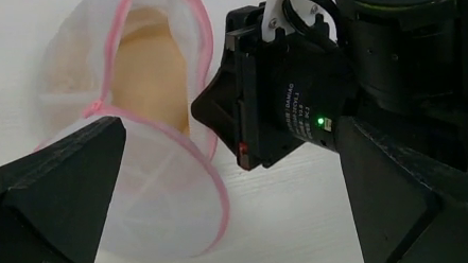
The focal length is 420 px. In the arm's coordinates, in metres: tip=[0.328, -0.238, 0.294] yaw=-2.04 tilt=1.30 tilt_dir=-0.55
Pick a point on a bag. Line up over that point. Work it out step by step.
Bag: pixel (153, 190)
Spot straight below the gripper: (172, 192)
Offset right in the image ≈ -0.014 m
Offset up in the image ≈ 0.002 m
Image right, in the arm's axes = (cos(yaw), sin(yaw)) = (cos(-2.04), sin(-2.04)) = (-0.452, -0.892)
Image up, in the arm's axes = (-sin(yaw), cos(yaw)) = (0.892, -0.452)
Move = offset right × image right + offset up × image up = -0.014 × (-0.452, -0.892) + 0.002 × (0.892, -0.452) = (0.008, 0.012) m
Target = tip + move = (0.328, -0.238) + (0.008, 0.012) = (0.336, -0.226) m
Length of the move = √(0.008² + 0.012²) = 0.014 m
Lined up before moving (within 0.02 m)? 0.014 < 0.02, so yes
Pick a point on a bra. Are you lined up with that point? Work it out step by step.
Bra: pixel (153, 73)
Spot straight below the gripper: (172, 192)
Offset right in the image ≈ -0.021 m
Offset up in the image ≈ 0.107 m
Image right, in the arm's axes = (cos(yaw), sin(yaw)) = (cos(-2.04), sin(-2.04)) = (-0.452, -0.892)
Image up, in the arm's axes = (-sin(yaw), cos(yaw)) = (0.892, -0.452)
Move = offset right × image right + offset up × image up = -0.021 × (-0.452, -0.892) + 0.107 × (0.892, -0.452) = (0.105, -0.030) m
Target = tip + move = (0.328, -0.238) + (0.105, -0.030) = (0.433, -0.268) m
Length of the move = √(0.105² + (-0.030)²) = 0.109 m
Lined up (within 0.02 m)? 0.109 ≥ 0.02, so no
